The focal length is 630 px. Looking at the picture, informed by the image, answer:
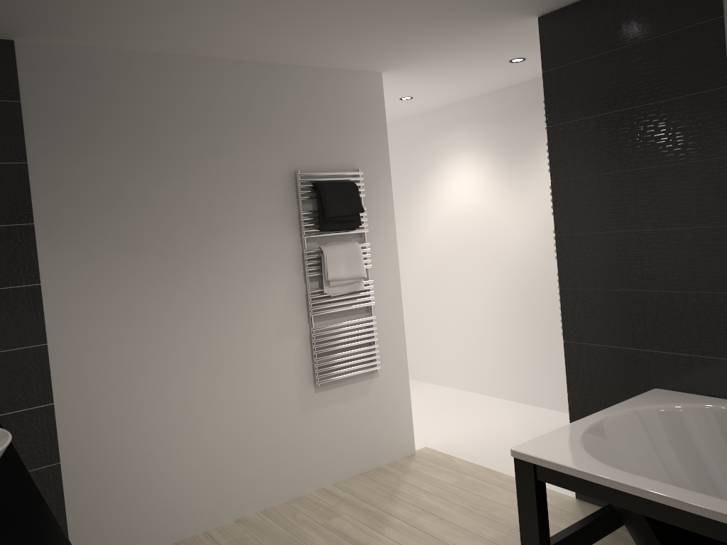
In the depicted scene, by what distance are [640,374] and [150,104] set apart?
2748 millimetres

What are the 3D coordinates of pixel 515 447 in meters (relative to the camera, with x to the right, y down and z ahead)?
(0.56, 0.72, 2.31)

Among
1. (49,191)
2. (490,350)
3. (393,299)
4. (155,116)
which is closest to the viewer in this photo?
(49,191)

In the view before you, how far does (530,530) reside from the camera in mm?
2274

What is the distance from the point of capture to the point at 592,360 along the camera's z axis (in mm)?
3156

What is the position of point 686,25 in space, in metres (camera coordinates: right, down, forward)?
(1.35, -0.95, 2.63)

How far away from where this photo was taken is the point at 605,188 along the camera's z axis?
301cm

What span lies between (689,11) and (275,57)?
6.80ft

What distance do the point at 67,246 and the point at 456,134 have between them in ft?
11.3

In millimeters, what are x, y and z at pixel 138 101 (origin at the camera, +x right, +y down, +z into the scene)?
(-1139, -761, 3189)

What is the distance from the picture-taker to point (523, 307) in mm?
5009

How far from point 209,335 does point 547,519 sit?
1928 millimetres

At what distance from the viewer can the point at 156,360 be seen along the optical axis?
3211mm

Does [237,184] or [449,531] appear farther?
[237,184]

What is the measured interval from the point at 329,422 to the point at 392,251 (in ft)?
3.79

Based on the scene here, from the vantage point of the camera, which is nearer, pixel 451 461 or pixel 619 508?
pixel 619 508

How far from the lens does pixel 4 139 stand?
2.83 m

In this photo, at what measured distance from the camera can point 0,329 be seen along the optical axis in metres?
2.81

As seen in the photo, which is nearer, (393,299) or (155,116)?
(155,116)

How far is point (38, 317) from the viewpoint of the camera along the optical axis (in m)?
2.90

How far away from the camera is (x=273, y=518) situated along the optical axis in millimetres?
3425

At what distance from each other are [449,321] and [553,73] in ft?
9.73

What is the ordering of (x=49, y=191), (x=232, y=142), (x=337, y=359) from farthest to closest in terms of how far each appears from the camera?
1. (x=337, y=359)
2. (x=232, y=142)
3. (x=49, y=191)
